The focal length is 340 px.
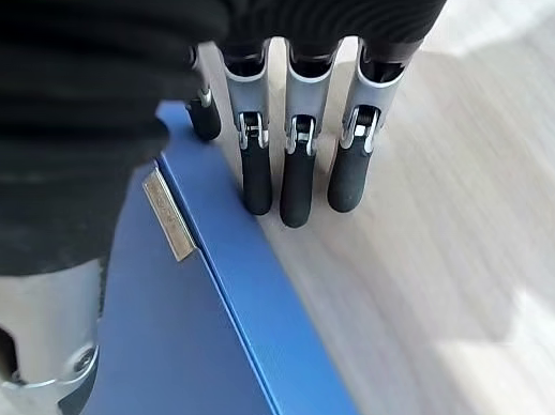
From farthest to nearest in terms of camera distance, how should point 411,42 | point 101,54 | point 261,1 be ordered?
point 411,42
point 261,1
point 101,54

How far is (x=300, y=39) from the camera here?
81 mm

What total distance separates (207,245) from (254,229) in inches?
1.27

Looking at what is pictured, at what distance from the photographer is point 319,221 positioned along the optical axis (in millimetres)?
159

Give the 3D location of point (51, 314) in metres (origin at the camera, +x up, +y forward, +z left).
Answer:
(-0.021, 0.061, 0.043)

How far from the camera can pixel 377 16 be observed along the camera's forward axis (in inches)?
2.95

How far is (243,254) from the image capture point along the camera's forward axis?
0.144 m

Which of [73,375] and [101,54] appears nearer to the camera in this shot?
[101,54]

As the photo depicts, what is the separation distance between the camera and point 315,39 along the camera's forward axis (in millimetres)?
81

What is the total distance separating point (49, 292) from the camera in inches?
2.26

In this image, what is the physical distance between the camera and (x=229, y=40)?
0.080 metres

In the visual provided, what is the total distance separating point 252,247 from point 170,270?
3.6 cm

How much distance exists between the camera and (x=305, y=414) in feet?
0.402

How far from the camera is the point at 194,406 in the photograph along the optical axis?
0.135m

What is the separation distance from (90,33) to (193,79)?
22 mm

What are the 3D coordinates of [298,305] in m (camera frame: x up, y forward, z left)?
(-0.044, 0.153, -0.009)

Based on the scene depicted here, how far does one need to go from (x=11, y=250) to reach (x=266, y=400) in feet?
0.314

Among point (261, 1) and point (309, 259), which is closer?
point (261, 1)

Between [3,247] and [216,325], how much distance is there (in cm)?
8.8

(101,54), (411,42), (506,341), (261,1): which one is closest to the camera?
(101,54)

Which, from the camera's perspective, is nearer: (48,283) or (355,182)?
(48,283)

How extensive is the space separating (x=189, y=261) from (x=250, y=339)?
0.123 ft

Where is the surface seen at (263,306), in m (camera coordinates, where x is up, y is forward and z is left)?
(-0.040, 0.136, 0.006)
